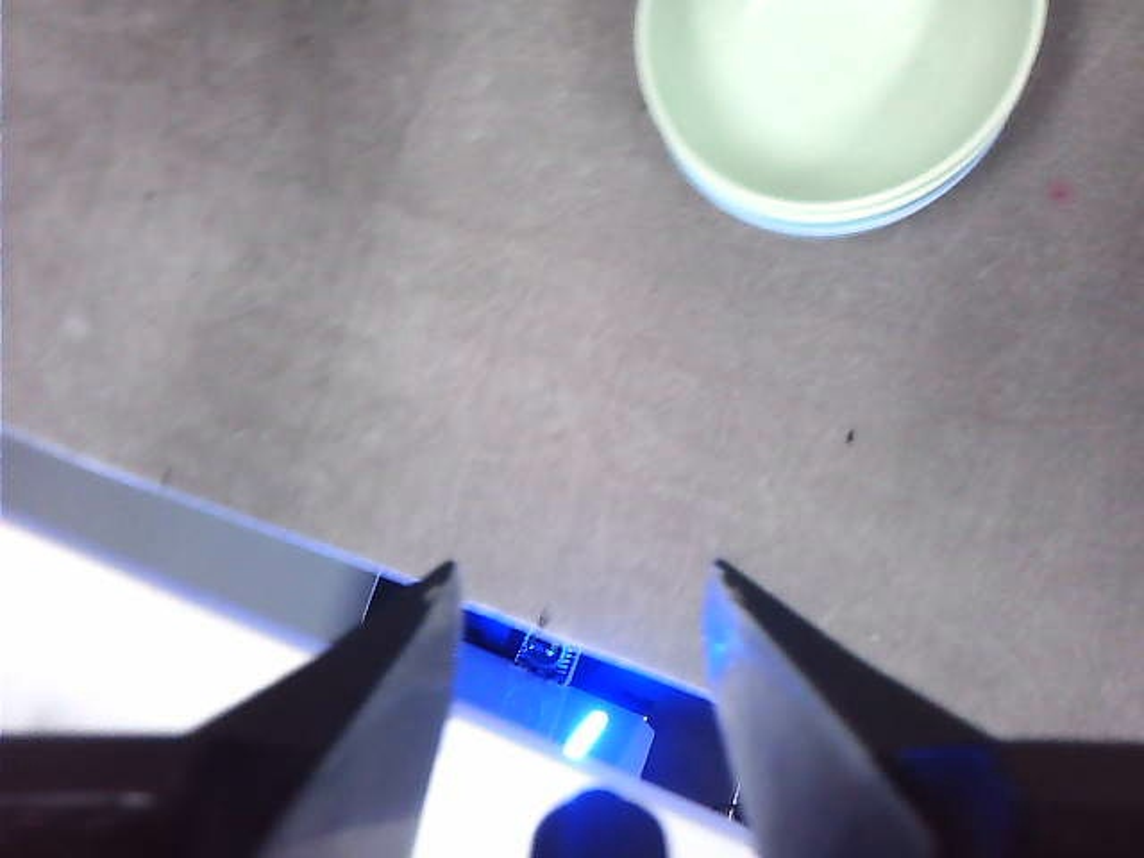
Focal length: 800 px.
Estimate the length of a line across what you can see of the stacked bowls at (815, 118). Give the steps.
Real size ≈ 12.2 cm
Endpoints: (651, 118), (1009, 118)
Size in the image = 1009 - 651 = 358 px
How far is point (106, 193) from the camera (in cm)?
45.2
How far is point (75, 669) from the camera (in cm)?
42.5
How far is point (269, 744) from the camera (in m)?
0.068
